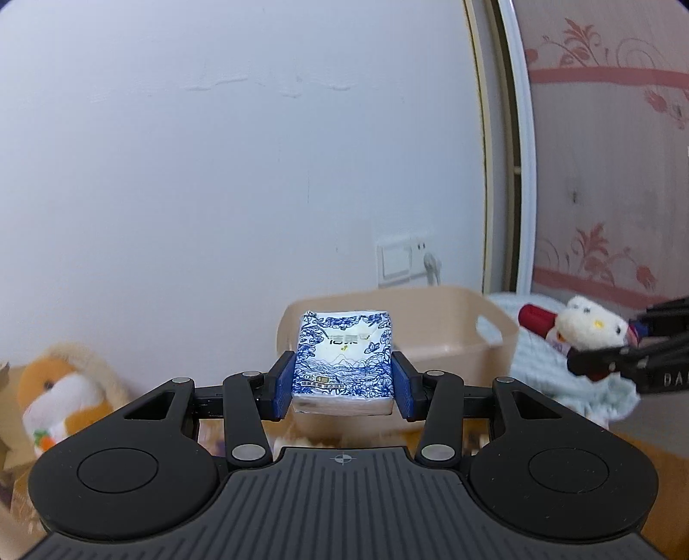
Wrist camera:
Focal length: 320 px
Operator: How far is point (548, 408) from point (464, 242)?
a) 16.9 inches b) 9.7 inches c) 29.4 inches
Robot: c
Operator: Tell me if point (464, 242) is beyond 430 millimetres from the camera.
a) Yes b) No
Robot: a
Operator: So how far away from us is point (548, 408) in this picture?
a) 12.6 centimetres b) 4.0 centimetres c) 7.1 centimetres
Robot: c
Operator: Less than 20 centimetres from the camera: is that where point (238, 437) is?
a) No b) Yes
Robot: b
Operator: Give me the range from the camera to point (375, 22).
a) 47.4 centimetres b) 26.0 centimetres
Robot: a
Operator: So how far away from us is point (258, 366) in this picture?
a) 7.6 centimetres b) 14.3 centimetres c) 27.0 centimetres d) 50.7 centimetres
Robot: d
